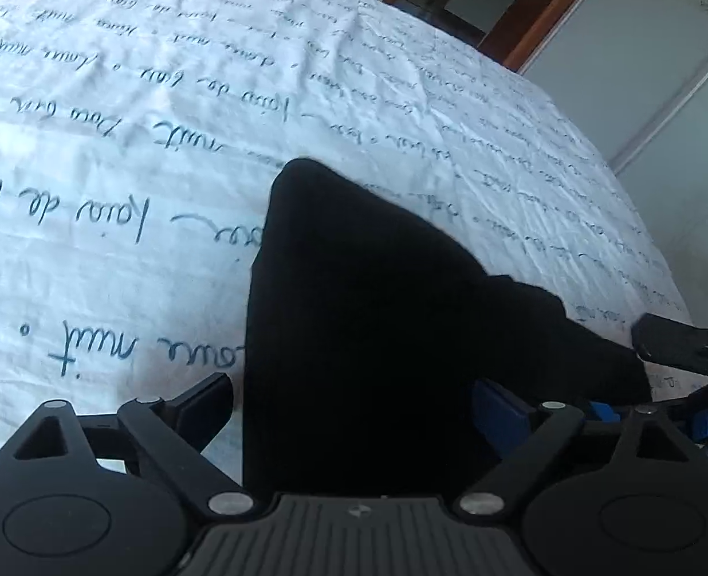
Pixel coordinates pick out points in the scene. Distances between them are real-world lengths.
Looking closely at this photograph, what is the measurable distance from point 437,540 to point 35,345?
15.4cm

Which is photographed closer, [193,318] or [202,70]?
[193,318]

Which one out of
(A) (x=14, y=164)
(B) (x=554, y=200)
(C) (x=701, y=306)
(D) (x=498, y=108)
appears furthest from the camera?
(C) (x=701, y=306)

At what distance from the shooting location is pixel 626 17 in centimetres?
93.7

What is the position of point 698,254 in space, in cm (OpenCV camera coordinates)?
(72.1, -6.5, 67.1)

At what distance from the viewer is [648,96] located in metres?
0.850

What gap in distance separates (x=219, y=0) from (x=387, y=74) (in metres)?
0.201

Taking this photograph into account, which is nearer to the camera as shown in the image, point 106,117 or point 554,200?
point 106,117

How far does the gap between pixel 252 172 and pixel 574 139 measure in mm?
628

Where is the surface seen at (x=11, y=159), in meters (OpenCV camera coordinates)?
(-0.177, -0.065, 0.159)

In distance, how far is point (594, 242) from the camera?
1.384 ft

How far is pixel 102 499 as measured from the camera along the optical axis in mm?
54

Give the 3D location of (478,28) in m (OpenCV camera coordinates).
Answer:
(1.161, -2.415, 3.324)

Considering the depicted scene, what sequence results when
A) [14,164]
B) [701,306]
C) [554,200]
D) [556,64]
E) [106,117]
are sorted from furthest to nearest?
[556,64], [701,306], [554,200], [106,117], [14,164]

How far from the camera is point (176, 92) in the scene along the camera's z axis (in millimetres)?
242

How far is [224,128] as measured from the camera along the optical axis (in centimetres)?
24.4

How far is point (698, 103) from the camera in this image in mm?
692

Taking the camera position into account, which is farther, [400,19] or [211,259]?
[400,19]

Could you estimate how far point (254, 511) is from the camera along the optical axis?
58 mm

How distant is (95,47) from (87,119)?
9.2cm

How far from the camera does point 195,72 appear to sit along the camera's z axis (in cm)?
26.4

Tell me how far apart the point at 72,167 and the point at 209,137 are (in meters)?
0.086

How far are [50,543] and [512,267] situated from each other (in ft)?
1.045
